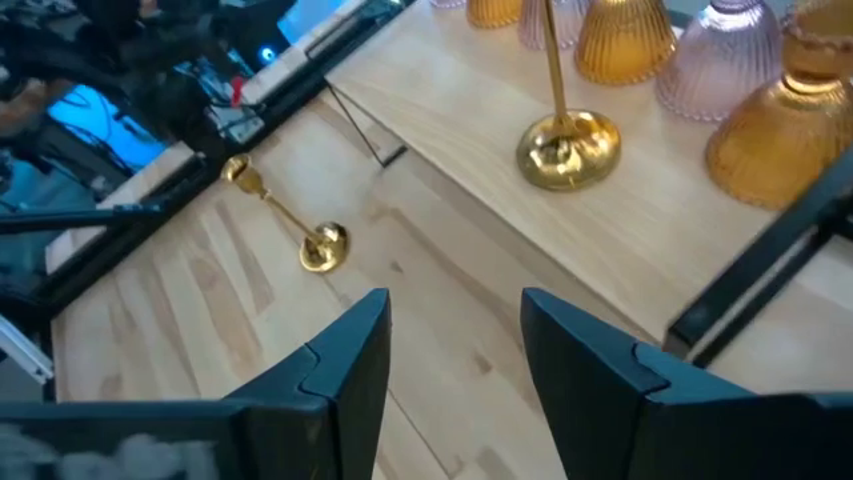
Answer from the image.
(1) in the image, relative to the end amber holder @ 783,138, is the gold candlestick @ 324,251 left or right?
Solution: left
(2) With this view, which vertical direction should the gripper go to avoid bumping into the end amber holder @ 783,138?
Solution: down
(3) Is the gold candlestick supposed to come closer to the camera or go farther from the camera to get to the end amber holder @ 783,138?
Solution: closer
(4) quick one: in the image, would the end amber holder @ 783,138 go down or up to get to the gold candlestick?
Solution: down
